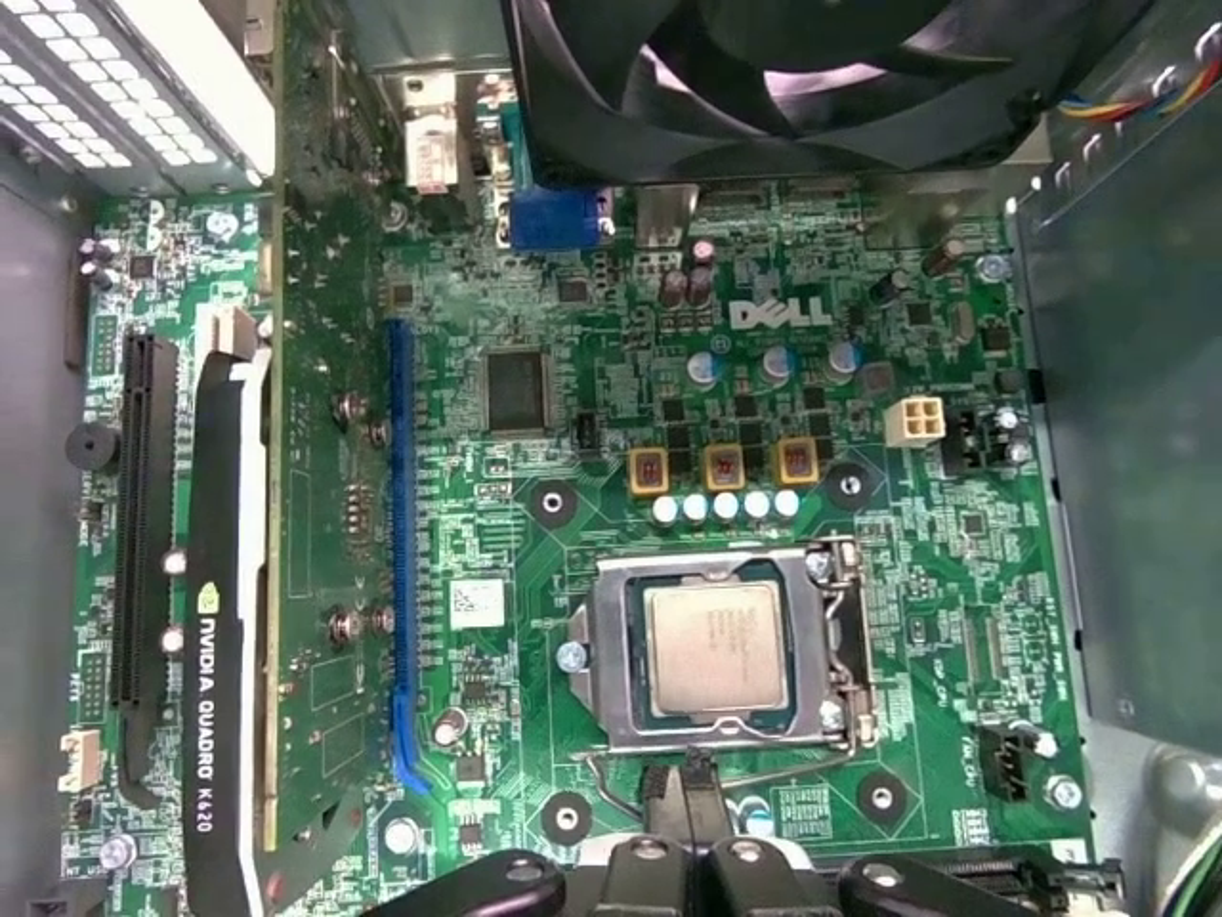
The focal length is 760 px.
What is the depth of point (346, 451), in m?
0.146
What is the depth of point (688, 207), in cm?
17.8
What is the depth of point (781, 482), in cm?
18.5
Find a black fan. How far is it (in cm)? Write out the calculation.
Position in the image: (642, 90)
Edges: (522, 92), (1064, 92)
Size in pixels = 1064 - 522 = 542 px
Real size ≈ 9.4 cm
Distance from the camera = focal length · real size / size in pixels = 760 · 9.4 / 542 = 13.2 cm
